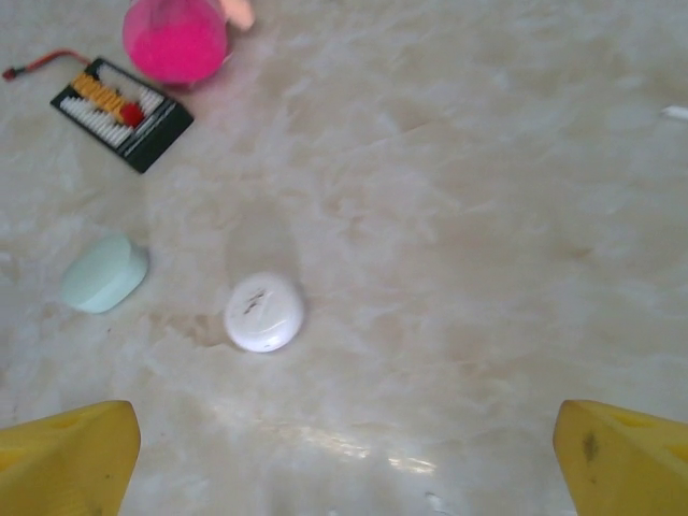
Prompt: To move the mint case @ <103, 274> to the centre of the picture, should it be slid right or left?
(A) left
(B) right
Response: B

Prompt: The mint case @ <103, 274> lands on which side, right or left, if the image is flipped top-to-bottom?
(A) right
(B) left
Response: B

